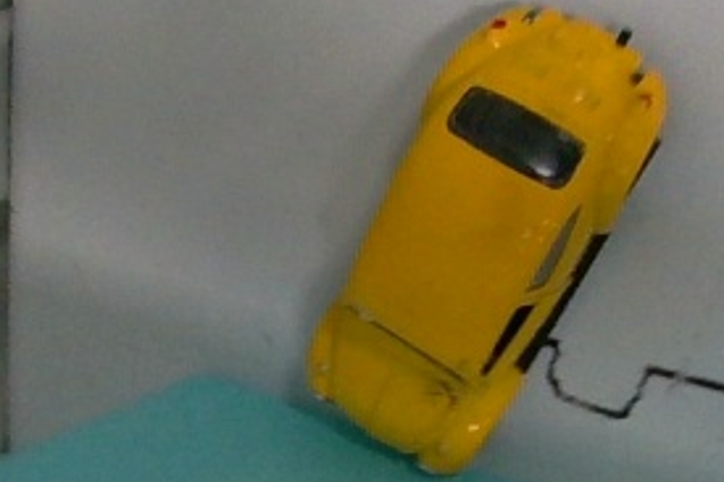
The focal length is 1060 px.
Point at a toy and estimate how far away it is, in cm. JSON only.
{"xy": [491, 233], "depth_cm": 20.9}
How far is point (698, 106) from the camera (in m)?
0.22
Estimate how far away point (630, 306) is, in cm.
23.8
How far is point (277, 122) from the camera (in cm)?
26.8
